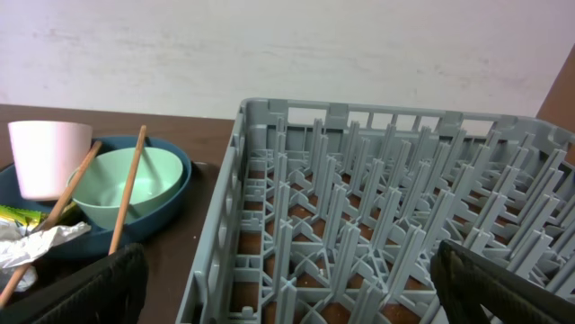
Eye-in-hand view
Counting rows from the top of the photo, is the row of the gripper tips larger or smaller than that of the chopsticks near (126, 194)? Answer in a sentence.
The row number is larger for the gripper tips.
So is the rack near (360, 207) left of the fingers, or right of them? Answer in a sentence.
I'd say right.
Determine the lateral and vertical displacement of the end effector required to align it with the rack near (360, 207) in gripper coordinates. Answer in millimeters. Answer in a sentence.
It's 92 millimeters right and 131 millimeters down.
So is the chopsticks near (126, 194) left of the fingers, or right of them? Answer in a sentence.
I'd say left.
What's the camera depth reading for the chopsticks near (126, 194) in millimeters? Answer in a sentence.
That's 286 millimeters.
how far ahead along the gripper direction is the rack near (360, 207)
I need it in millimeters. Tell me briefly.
233 millimeters in the pointing direction.
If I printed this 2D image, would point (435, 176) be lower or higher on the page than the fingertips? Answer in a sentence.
In the 2D image, point (435, 176) appears higher than the fingertips.
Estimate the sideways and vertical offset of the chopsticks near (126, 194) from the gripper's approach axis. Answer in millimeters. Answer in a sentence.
Shift 157 millimeters left and 78 millimeters down.
